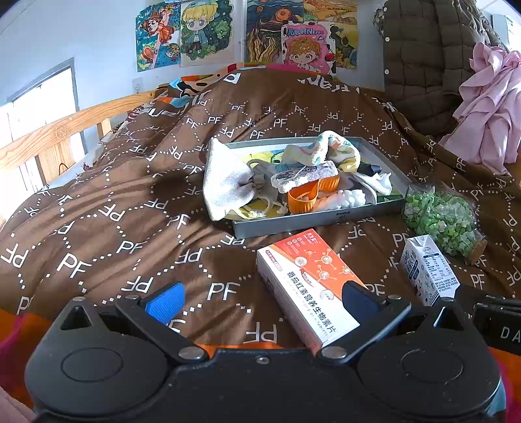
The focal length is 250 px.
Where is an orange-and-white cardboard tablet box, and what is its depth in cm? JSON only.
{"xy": [308, 287], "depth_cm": 23.8}
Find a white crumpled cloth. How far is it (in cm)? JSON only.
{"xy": [228, 181], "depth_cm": 35.7}
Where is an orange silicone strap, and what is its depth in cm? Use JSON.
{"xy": [305, 197], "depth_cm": 36.4}
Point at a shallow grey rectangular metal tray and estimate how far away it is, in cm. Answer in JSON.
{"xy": [312, 218], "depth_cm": 36.0}
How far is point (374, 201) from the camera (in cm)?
36.1
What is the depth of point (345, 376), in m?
0.051
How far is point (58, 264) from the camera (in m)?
0.185
